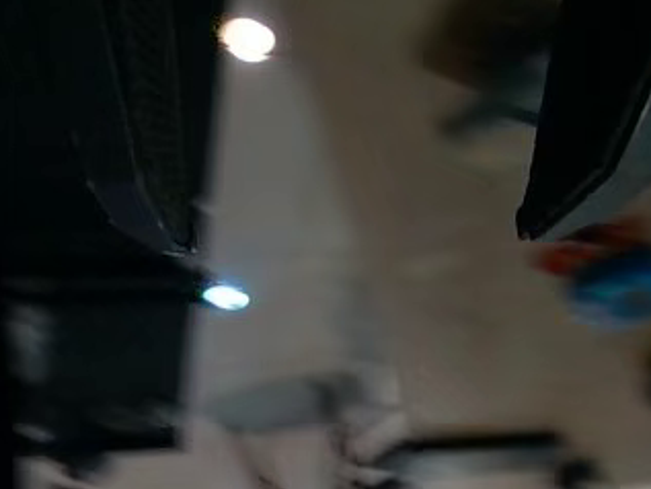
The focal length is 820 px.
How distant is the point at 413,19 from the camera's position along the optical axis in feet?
0.963

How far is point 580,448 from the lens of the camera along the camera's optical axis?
918 mm

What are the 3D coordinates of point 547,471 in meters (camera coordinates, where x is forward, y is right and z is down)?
(0.966, 0.268, 0.274)

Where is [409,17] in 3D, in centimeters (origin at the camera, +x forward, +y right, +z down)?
(29.2, 2.9, -7.8)

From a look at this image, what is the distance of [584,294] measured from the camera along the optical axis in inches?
19.09

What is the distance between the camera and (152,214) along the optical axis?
3.56 inches

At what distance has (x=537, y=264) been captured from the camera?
1.540 ft

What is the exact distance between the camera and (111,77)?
73 millimetres

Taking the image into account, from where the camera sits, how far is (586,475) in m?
1.012

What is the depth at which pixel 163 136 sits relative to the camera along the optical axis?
88 millimetres

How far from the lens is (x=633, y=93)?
0.077 m

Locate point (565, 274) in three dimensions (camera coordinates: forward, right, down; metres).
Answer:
(0.484, 0.141, 0.018)
